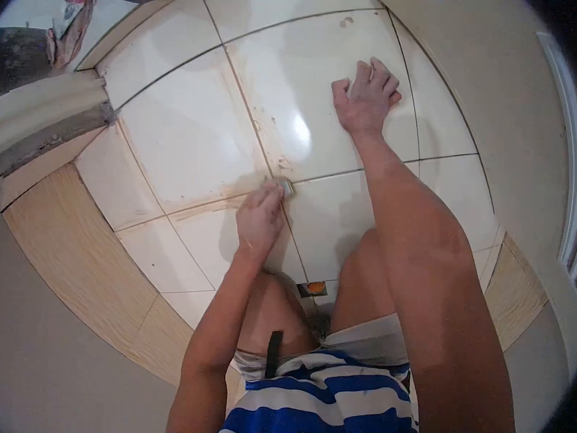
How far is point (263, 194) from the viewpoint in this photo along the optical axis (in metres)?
0.379

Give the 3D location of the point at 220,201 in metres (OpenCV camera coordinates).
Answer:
(-0.152, -0.034, 0.480)

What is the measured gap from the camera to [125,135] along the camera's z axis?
394 mm

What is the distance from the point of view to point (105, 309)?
0.467 m

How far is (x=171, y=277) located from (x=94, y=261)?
0.274 metres

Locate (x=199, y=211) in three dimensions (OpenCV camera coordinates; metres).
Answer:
(-0.212, -0.012, 0.501)

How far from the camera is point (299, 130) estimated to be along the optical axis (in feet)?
1.247

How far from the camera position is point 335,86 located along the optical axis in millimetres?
312

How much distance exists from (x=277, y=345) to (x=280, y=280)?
0.158 metres

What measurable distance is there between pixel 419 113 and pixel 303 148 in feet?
0.791

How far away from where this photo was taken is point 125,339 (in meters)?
0.492

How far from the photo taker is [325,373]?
0.940ft

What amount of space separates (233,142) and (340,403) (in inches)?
18.13

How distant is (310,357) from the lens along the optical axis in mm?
360

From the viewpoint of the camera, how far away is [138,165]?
1.434ft

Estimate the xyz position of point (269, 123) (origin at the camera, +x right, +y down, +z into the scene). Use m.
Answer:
(-0.032, -0.170, 0.378)
